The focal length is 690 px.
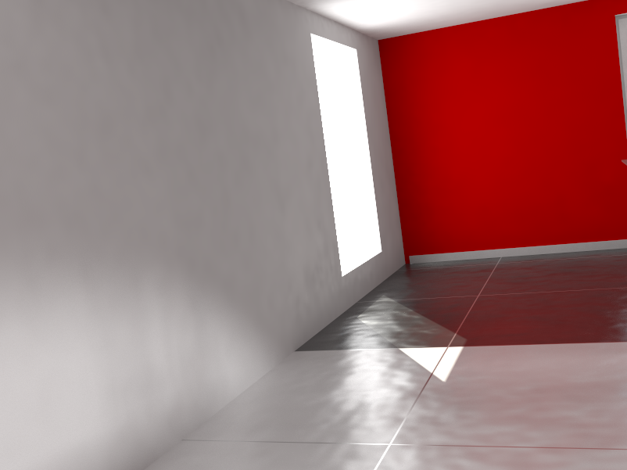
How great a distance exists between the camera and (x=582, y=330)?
4.52m

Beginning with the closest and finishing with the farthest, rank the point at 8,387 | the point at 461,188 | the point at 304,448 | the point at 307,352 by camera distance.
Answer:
the point at 8,387 → the point at 304,448 → the point at 307,352 → the point at 461,188

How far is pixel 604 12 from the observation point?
6962mm

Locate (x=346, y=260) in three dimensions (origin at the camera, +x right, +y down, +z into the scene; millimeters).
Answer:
(333, 257, 6928)

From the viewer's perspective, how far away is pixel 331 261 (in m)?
5.82

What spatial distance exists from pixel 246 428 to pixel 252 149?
1.85 m

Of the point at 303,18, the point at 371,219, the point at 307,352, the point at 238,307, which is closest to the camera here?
the point at 238,307

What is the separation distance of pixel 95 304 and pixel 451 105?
18.1 feet

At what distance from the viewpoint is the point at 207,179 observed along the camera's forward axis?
404cm

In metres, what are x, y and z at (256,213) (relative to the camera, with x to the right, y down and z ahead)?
(-0.37, -0.14, 4.60)

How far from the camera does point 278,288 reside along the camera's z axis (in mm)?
4824

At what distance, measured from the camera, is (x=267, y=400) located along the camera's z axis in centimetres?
401

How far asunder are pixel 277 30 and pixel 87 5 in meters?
2.21

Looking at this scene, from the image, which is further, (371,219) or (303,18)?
(371,219)

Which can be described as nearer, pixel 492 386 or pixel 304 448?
pixel 304 448

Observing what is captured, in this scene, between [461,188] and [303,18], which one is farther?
[461,188]

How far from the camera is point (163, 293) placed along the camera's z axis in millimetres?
3540

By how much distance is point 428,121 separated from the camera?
7.77 m

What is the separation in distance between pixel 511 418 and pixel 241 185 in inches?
85.2

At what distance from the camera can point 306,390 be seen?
13.4 ft

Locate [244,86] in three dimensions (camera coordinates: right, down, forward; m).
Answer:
(-0.46, -0.99, 4.58)

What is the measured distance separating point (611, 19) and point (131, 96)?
5.50 meters

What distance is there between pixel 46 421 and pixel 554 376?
2.55m
